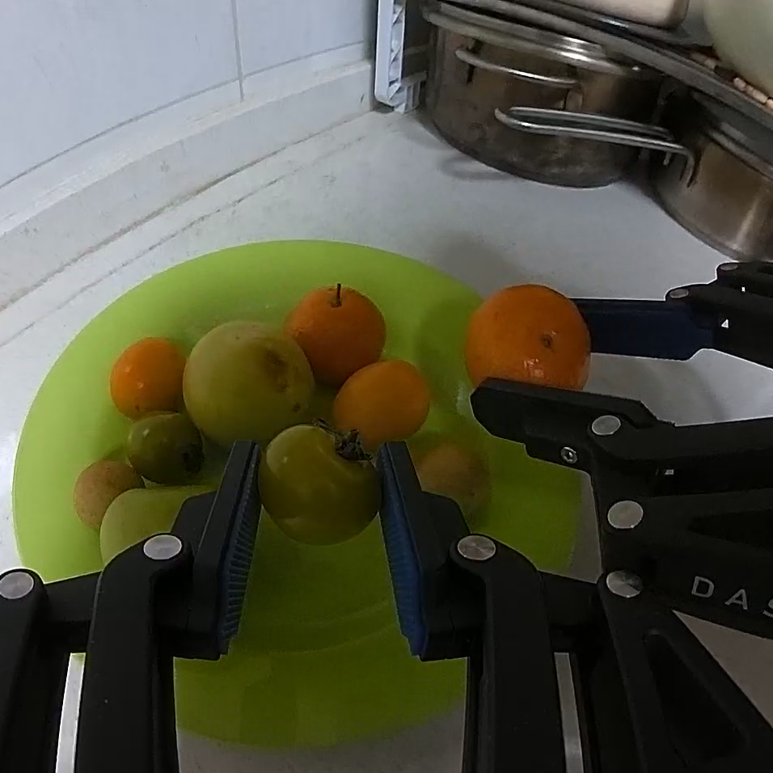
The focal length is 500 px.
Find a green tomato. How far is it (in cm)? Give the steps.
Pixel: (319, 483)
Edge pixels: (261, 452), (368, 525)
Size in the image = √((368 − 261)² + (525 − 452)²) = 130 px
Real size ≈ 2.9 cm
Distance = focal length × real size / size in the image = 500 × 2.9 / 130 = 11.2 cm
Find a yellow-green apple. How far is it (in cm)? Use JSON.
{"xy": [247, 382], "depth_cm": 15.9}
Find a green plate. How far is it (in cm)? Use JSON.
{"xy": [324, 669], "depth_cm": 12.8}
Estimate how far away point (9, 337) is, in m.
0.239
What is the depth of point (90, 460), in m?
0.177
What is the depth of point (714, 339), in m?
0.113
